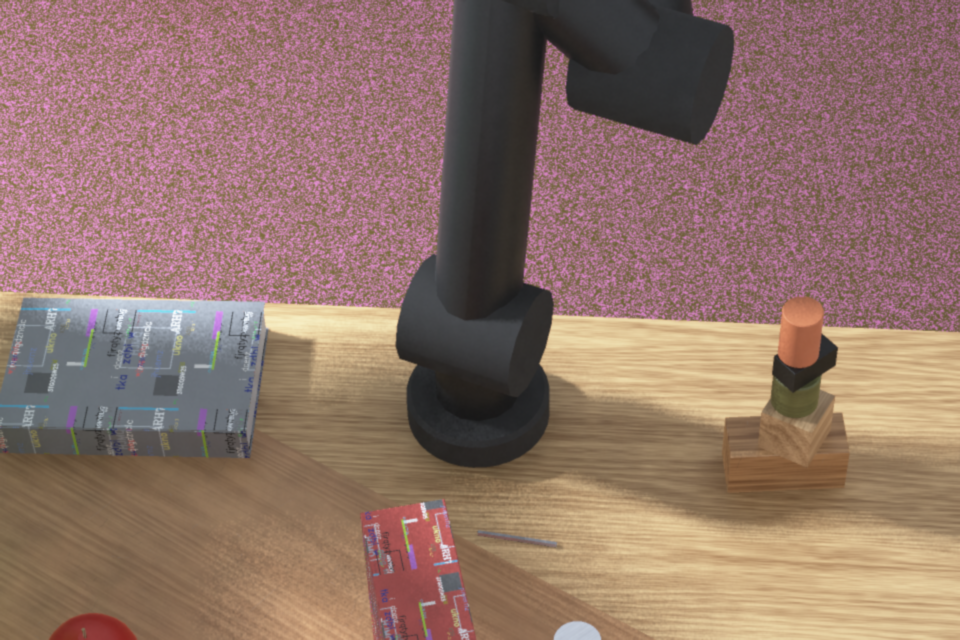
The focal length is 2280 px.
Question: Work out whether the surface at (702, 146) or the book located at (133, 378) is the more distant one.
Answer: The surface at (702, 146), I'd say.

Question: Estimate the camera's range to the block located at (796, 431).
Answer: Estimated at 5.9 feet.

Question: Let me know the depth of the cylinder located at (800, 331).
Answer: 5.7 feet.

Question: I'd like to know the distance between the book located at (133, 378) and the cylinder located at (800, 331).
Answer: 1.9 feet or so.

